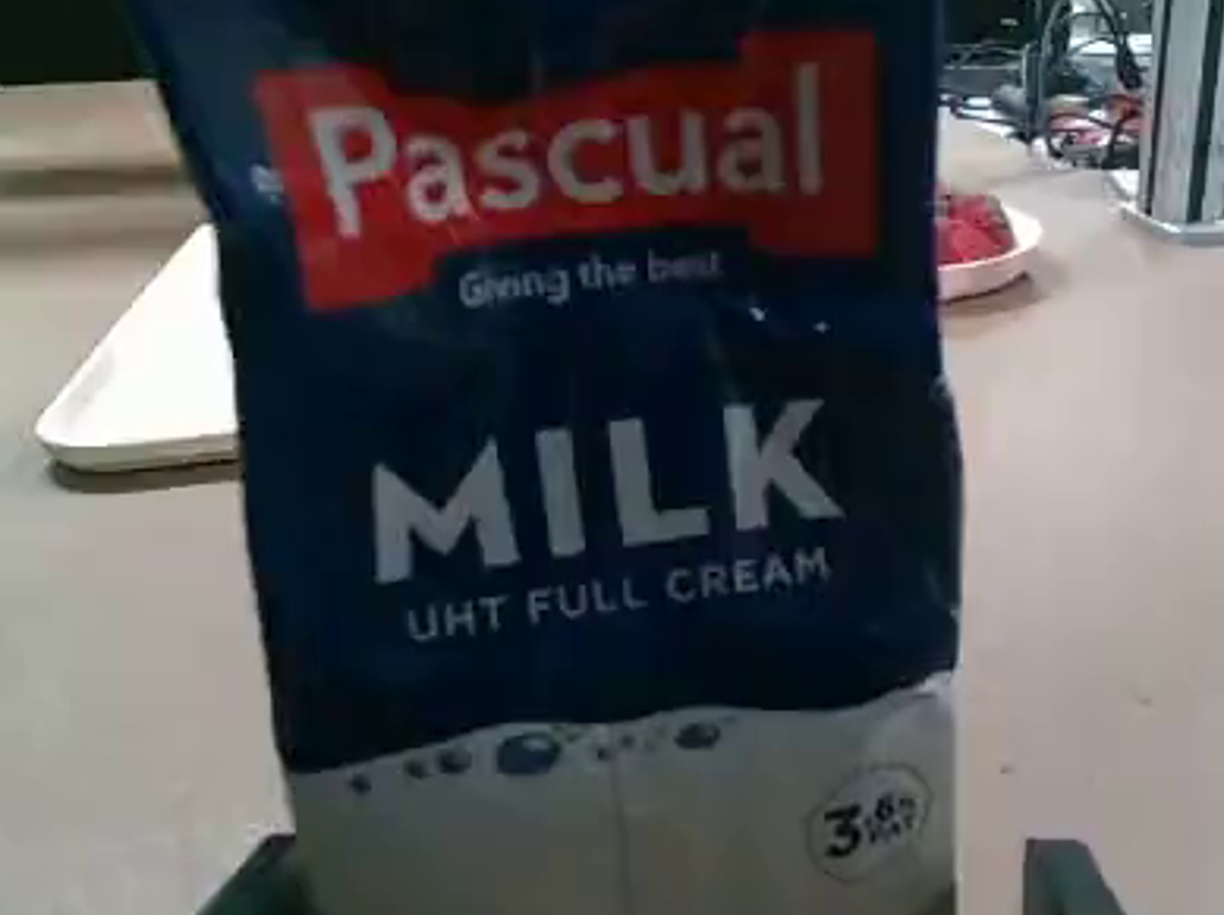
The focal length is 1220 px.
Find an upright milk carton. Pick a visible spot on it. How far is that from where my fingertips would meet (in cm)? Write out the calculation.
Where the fingertips would meet: pixel (686, 853), depth ≈ 15.6 cm
Upright milk carton: pixel (593, 454), depth ≈ 11.2 cm
Forward = object depth − fingertip depth = 11.2 − 15.6 = -4.4 cm
Right of the fingertips ≈ -0.6 cm
Down from the fingertips ≈ -5.2 cm
Straight-line distance = √(forward² + right² + down²) = √((-4.4)² + (-0.6)² + (-5.2)²) = 6.8 cm
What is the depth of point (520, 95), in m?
0.100
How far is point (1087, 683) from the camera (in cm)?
30.9
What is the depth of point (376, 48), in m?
0.096
